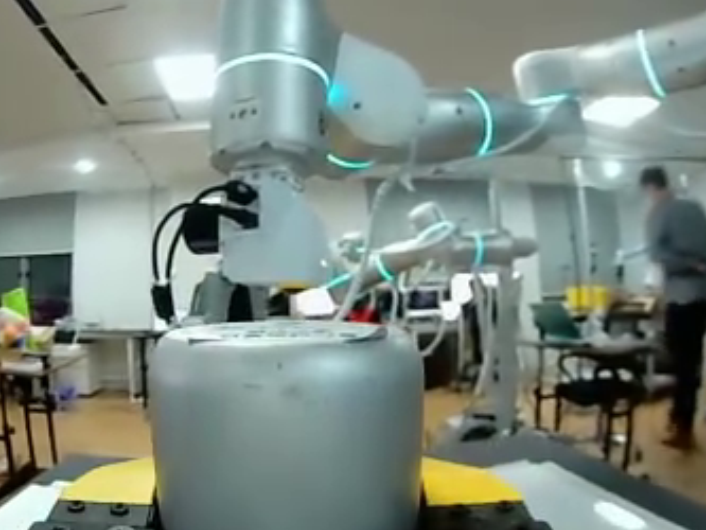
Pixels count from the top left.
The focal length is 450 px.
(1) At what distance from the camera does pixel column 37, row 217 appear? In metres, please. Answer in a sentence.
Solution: The scene depth at pixel column 37, row 217 is 4.2 m.
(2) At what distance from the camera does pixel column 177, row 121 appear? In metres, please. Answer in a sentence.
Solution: The scene depth at pixel column 177, row 121 is 3.5 m.
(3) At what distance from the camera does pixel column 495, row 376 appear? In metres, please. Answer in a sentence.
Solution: The scene depth at pixel column 495, row 376 is 2.0 m.
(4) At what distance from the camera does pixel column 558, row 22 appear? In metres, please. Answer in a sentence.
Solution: The scene depth at pixel column 558, row 22 is 2.4 m.
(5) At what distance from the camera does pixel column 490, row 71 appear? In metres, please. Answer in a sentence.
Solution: The scene depth at pixel column 490, row 71 is 3.1 m.
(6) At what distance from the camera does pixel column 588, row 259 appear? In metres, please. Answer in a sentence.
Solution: The scene depth at pixel column 588, row 259 is 4.3 m.
